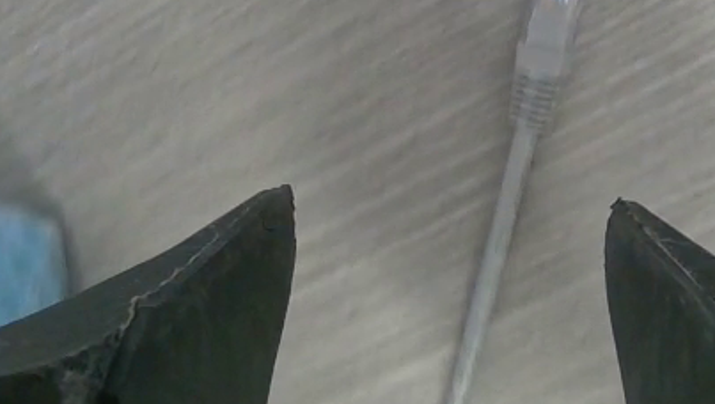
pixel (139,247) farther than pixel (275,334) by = 9.5 cm
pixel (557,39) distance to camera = 19.4 cm
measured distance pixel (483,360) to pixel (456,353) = 0.8 cm
